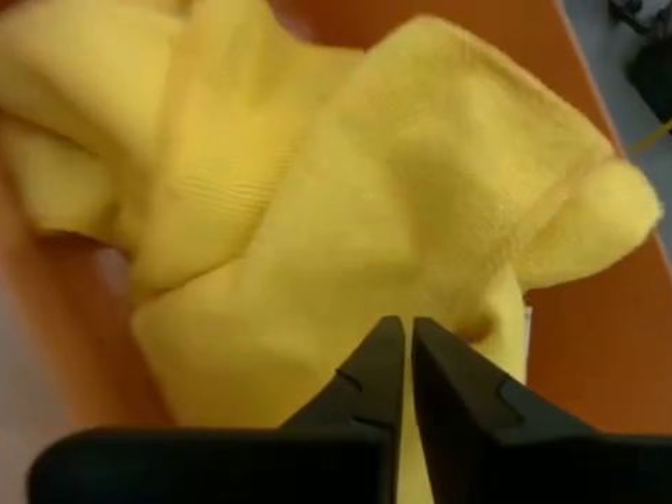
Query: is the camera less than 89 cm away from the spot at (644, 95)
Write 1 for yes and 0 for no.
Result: 0
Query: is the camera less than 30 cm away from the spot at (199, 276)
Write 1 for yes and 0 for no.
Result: 1
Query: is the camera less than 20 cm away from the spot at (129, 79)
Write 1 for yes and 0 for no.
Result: 1
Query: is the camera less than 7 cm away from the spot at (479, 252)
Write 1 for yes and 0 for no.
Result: 0
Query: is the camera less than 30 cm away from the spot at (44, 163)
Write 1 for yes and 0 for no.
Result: 1
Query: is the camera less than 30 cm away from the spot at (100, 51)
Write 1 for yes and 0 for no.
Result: 1
